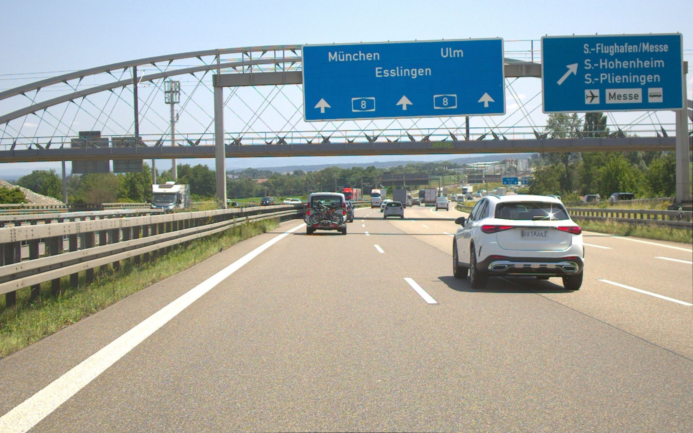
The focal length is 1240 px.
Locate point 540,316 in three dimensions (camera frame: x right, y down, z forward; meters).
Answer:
(2.68, 1.42, 16.91)

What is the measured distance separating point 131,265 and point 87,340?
10.2m

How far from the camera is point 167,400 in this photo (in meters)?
9.56

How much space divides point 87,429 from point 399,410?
2.31 meters

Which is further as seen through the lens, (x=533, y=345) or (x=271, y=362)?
(x=533, y=345)

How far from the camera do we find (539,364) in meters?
11.9

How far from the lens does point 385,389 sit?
10.2 m

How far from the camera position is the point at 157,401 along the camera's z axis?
9.53 meters

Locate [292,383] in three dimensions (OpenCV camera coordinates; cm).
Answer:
(-44, 145, 1055)

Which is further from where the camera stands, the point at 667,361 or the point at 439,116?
the point at 439,116

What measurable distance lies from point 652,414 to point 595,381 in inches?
68.9

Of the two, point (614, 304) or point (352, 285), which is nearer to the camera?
point (614, 304)

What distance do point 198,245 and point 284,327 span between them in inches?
817

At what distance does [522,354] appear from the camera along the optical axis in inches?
495

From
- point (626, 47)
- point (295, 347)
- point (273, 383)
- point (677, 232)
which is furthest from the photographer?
point (626, 47)

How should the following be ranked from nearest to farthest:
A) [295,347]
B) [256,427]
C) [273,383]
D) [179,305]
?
[256,427] → [273,383] → [295,347] → [179,305]

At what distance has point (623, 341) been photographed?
1397 cm

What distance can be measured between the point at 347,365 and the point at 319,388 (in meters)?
1.48

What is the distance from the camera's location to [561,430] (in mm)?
8485

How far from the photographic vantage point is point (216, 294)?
19.9 metres

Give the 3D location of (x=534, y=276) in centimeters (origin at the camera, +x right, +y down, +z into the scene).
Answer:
(297, 101, 1928)

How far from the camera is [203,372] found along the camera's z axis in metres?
11.1

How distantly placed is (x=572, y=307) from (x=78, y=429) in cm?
1124
